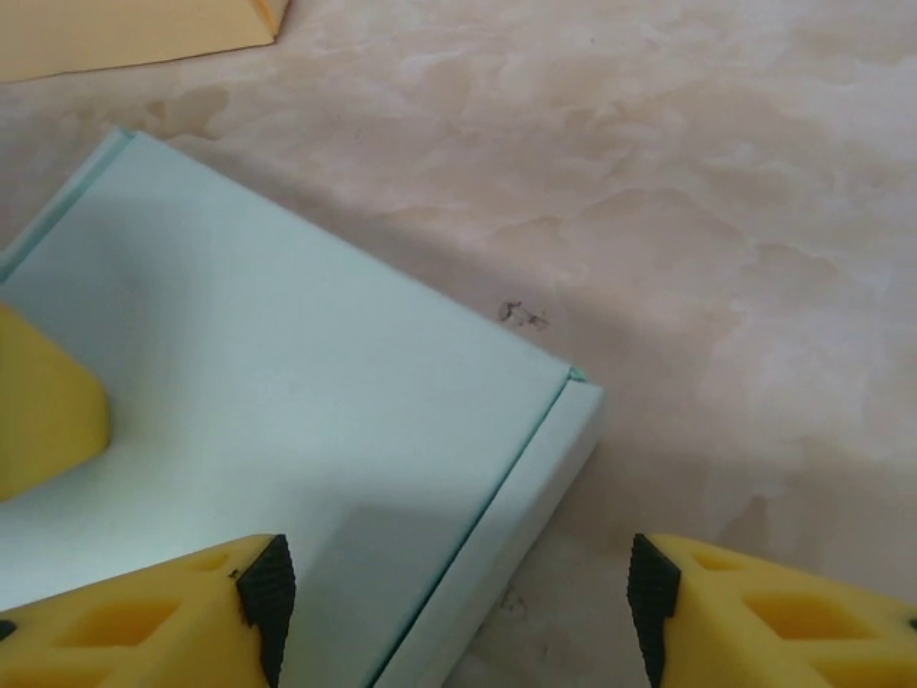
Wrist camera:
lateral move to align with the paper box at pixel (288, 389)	Left by 3.5 centimetres.
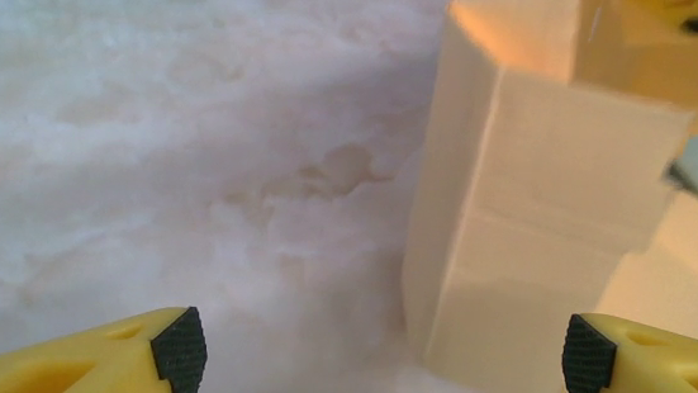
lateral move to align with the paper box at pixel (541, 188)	Right by 3.5 centimetres.
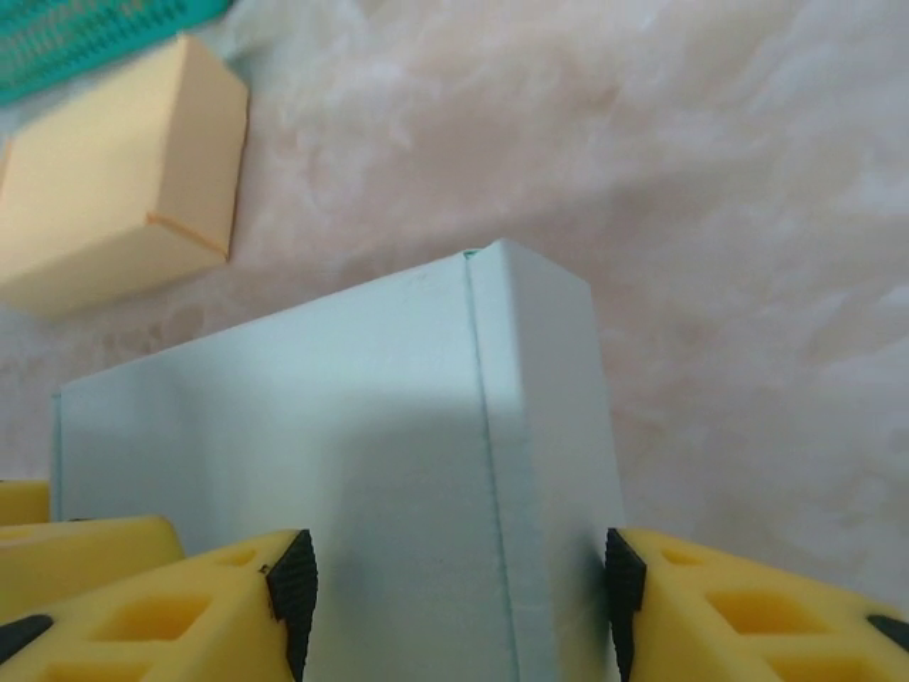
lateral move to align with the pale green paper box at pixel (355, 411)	Left by 1.8 centimetres.
